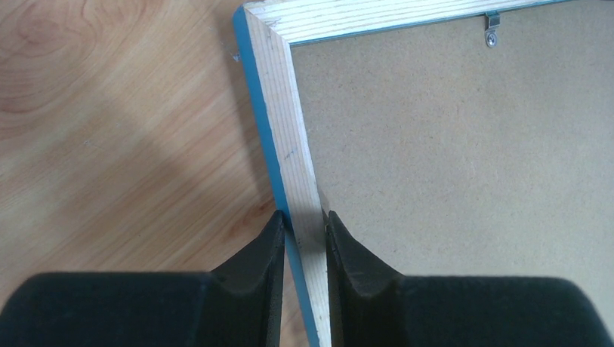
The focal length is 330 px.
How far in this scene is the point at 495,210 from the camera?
7.65 inches

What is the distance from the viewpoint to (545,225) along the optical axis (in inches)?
8.42

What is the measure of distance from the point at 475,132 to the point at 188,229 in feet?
0.510

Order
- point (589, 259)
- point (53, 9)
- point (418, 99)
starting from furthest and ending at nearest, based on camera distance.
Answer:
point (589, 259), point (418, 99), point (53, 9)

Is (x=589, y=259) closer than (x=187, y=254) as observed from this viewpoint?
No

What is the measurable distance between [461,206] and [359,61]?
0.332ft

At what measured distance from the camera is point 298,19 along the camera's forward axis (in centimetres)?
12.9

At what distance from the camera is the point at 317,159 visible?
0.149 m

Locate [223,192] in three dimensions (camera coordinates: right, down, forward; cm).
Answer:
(-3.6, 0.8, 14.0)

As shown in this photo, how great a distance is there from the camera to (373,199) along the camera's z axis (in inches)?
6.40

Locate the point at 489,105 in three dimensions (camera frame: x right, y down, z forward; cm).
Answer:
(10.0, -3.8, 17.8)

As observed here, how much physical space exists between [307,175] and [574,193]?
20.0 cm

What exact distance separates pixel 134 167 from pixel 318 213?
0.077m

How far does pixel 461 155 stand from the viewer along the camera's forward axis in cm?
17.7

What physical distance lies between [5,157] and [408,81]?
6.44 inches

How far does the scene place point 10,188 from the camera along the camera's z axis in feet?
0.366

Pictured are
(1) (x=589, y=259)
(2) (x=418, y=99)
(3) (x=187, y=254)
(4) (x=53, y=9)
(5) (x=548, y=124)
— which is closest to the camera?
(4) (x=53, y=9)

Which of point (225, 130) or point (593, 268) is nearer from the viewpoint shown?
point (225, 130)

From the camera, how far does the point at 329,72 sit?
5.69 inches

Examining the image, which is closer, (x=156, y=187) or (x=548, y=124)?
(x=156, y=187)

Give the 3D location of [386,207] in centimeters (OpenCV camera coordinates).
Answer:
(4.0, 1.7, 16.6)

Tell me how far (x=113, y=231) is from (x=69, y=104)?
4.9 cm

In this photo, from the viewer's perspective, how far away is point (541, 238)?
21.5cm
